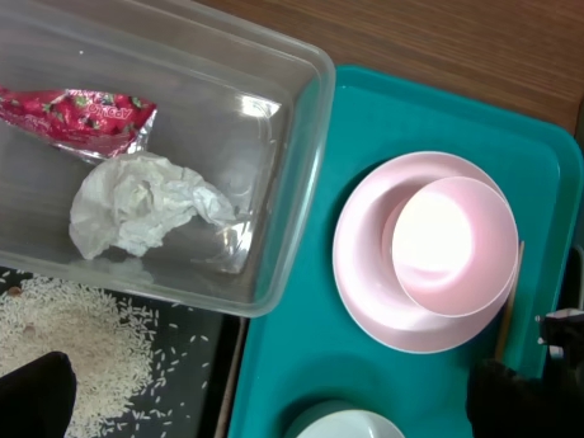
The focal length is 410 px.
vertical error from the gripper's centerline to the red snack wrapper, wrist view = Up 0.2 inches.
sideways alignment to the red snack wrapper = Left 5.7 inches.
the red snack wrapper forward offset from the gripper tips along the gripper's axis = 10.1 inches.
